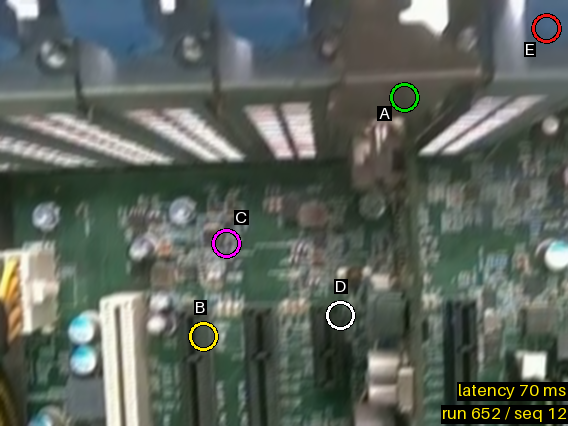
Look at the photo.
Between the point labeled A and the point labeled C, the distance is 0.106 m.
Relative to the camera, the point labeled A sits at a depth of 0.119 m.
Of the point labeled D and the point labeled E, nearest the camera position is the point labeled E.
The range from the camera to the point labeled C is 0.213 m.
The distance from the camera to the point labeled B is 0.210 m.
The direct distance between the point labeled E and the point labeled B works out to 0.145 m.
